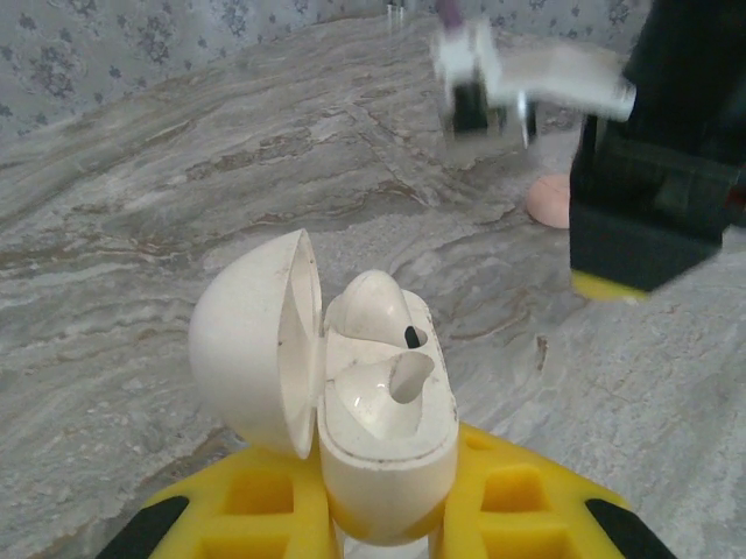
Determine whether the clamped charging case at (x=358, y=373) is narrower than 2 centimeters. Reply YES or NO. NO
